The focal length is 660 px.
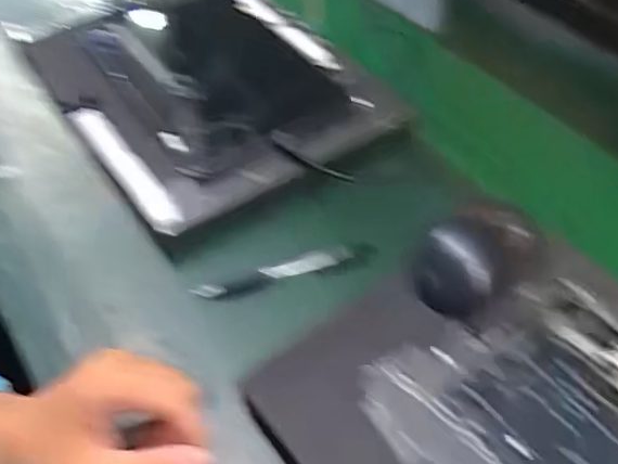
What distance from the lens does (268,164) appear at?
1.770 feet

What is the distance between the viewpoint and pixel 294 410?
423 mm

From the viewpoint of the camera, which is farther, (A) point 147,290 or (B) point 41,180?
(B) point 41,180

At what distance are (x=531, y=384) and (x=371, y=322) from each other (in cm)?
10.8

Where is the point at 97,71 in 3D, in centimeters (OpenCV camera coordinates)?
(-19.4, -14.7, 59.1)

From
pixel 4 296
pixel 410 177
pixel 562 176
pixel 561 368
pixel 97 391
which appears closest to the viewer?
pixel 97 391

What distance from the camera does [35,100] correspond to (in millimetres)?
630

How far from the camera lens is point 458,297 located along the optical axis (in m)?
0.458

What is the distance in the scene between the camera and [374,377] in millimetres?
421

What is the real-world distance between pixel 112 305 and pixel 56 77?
0.265 metres

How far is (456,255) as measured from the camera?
46.7 centimetres

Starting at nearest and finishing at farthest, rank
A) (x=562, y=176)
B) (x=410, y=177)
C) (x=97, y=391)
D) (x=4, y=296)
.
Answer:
(x=97, y=391), (x=4, y=296), (x=410, y=177), (x=562, y=176)

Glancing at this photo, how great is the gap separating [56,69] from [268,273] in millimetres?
311

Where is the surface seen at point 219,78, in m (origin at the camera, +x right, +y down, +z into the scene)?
(-0.079, -0.136, 0.576)

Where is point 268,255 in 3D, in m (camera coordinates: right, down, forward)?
(-0.032, 0.018, 0.509)

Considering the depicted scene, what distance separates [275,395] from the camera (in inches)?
16.82

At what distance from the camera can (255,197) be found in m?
0.531

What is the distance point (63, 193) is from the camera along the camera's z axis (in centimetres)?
55.5

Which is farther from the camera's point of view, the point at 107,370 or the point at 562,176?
the point at 562,176

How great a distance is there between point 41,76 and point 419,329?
0.447 meters

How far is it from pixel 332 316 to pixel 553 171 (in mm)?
276

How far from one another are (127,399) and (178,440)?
34 mm

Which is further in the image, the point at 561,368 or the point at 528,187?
the point at 528,187
